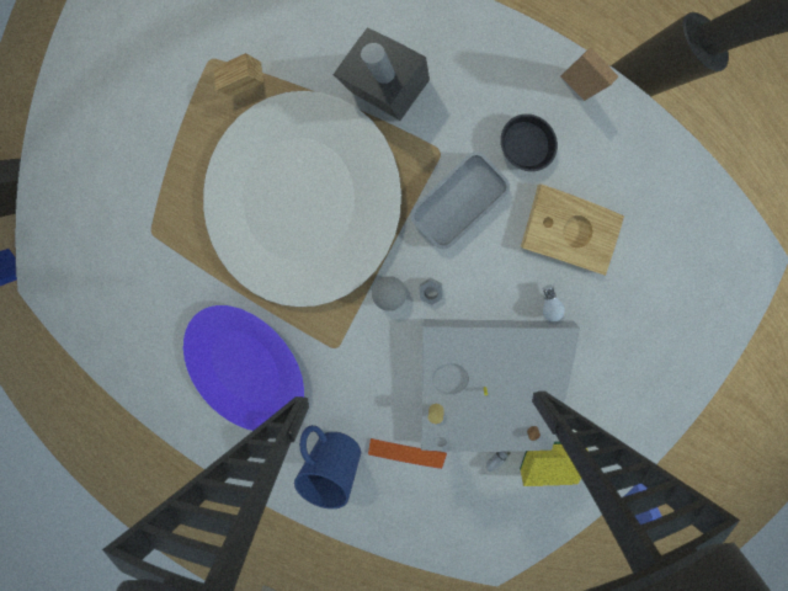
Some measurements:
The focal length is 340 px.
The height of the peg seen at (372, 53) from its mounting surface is 54 millimeters.
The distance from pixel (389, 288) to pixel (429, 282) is 47 millimeters.
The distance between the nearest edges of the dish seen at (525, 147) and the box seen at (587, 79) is 62 millimeters.
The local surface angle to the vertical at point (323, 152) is 89 deg.
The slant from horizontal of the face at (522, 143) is 0 deg.
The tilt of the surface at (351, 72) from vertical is 90 deg.
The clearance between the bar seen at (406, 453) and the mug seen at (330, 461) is 11 millimeters.
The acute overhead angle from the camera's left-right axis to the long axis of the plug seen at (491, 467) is 62 deg.
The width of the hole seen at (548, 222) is 12 millimeters.
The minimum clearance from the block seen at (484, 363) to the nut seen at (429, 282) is 22 millimeters.
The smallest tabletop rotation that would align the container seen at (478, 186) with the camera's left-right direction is 45 deg.
